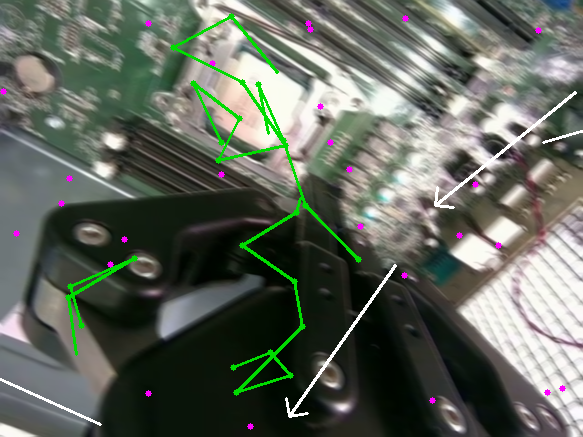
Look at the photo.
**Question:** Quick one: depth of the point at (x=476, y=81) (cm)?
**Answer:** 17.1

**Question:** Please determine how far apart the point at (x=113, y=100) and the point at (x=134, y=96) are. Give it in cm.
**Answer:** 1.3

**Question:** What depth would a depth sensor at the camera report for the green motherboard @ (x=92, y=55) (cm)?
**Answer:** 19.4

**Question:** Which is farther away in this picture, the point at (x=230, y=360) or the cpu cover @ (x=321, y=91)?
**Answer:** cpu cover @ (x=321, y=91)

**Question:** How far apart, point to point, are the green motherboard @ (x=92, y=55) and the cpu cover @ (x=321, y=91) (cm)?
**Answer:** 12.6

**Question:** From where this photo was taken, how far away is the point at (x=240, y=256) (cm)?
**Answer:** 10.7

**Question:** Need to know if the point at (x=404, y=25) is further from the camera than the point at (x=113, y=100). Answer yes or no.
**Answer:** no

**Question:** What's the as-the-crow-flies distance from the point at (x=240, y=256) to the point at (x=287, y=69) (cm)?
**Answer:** 12.0

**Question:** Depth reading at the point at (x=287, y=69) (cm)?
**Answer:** 18.7

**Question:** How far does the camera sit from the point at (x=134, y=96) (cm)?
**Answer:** 20.4

